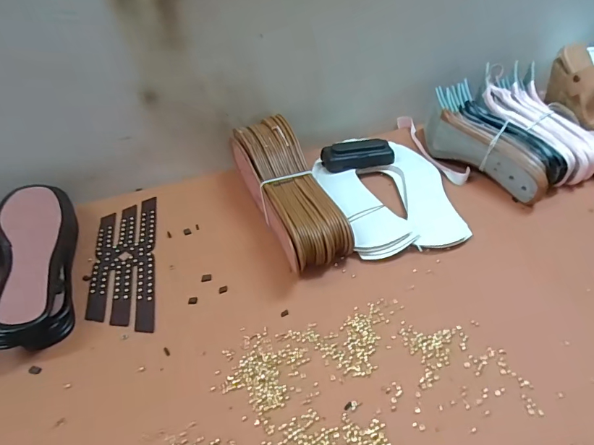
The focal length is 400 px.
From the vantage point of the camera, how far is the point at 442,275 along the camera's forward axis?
18.27 inches

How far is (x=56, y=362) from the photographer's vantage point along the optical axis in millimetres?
386

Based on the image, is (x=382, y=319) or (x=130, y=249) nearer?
(x=382, y=319)

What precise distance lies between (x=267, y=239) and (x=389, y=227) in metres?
0.15

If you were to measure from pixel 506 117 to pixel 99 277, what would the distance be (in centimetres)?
59.6

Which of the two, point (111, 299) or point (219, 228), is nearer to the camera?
point (111, 299)

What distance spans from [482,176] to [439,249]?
17.0cm

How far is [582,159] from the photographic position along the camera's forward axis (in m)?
0.55

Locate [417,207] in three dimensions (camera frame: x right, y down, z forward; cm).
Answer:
(15.8, -1.9, 52.4)

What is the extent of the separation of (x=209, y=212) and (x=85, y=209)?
0.520 feet

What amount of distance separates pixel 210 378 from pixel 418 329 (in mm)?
209

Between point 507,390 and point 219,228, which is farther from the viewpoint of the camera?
point 219,228

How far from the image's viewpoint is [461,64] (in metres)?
0.79

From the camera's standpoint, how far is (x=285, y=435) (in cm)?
33.6

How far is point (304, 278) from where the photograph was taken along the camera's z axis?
46.1 cm

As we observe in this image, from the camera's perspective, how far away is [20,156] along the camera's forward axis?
1.686 feet

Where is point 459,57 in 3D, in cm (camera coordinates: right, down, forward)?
(32.1, -32.8, 79.4)

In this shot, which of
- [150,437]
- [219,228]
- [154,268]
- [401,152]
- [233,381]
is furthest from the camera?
[401,152]

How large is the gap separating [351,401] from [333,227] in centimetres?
18.1

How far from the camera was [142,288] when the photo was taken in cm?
44.6

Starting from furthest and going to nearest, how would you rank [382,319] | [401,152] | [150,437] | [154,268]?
[401,152] → [154,268] → [382,319] → [150,437]

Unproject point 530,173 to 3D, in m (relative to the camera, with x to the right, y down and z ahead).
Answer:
(0.305, -0.064, 0.520)

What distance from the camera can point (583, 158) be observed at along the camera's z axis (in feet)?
1.81
